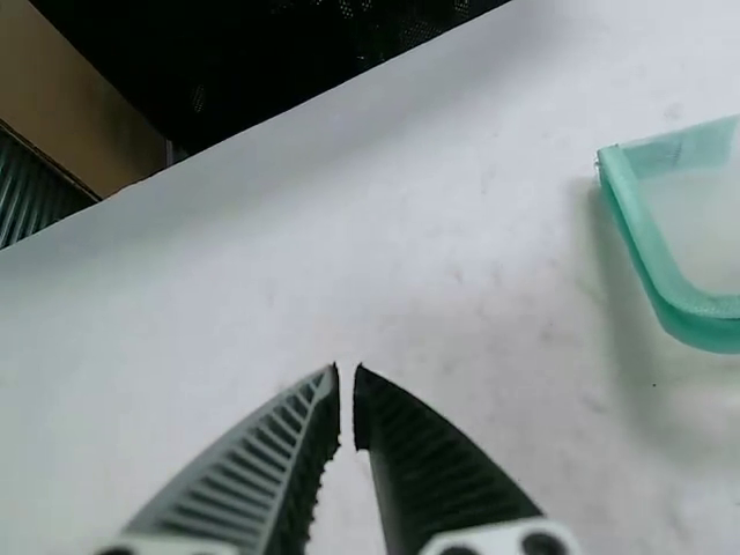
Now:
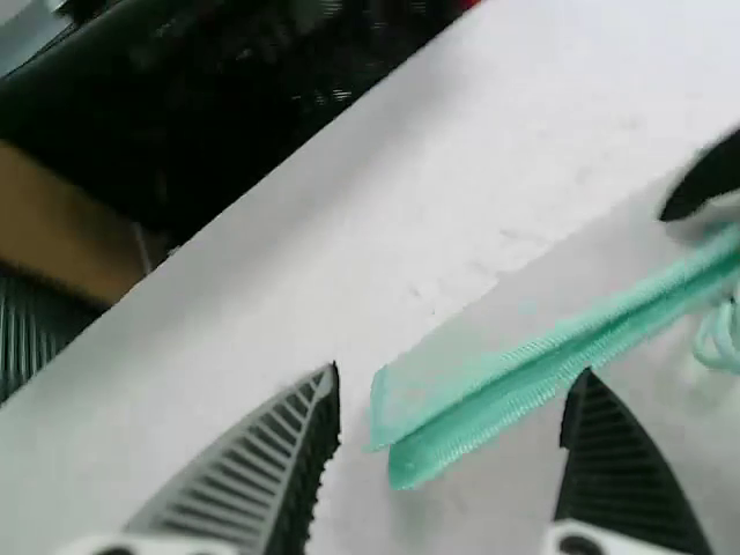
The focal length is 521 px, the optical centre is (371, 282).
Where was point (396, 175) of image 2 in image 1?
[466, 127]
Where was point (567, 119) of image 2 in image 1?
[713, 111]
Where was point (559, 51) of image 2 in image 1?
[715, 30]
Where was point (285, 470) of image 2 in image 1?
on the gripper
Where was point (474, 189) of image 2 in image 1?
[566, 166]
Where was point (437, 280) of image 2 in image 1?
[488, 268]
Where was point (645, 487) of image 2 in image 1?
on the gripper
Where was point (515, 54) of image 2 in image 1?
[656, 21]
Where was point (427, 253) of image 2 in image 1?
[482, 231]
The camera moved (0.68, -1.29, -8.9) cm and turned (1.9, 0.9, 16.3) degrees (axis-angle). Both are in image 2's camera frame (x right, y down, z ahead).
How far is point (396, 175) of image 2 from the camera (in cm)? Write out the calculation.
Same point in image 1: (466, 127)
Lens distortion: small
With the camera's turn undone = (466, 127) rotated by (-1.9, -0.9, -16.3) degrees = (413, 127)
Shift in y = 127 − 175 = -48 px
Pixels from centre = 127 − 282 = -155 px
Depth = (focal length × move down − pixels from centre × move ahead) / shift = (521 × (-1.29) − (-155) × (-8.9)) / (-48) = (-672.09 − 1379.5) / (-48) = -2051.59 / (-48) = 42.7 cm
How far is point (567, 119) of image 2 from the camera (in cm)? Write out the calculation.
Same point in image 1: (713, 111)
Lens distortion: small
With the camera's turn undone = (713, 111) rotated by (-1.9, -0.9, -16.3) degrees = (639, 46)
Shift in y = 46 − 119 = -73 px
Pixels from centre = 46 − 282 = -236 px
Depth = (focal length × move down − pixels from centre × move ahead) / shift = (521 × (-1.29) − (-236) × (-8.9)) / (-73) = (-672.09 − 2100.4) / (-73) = -2772.49 / (-73) = 38.0 cm
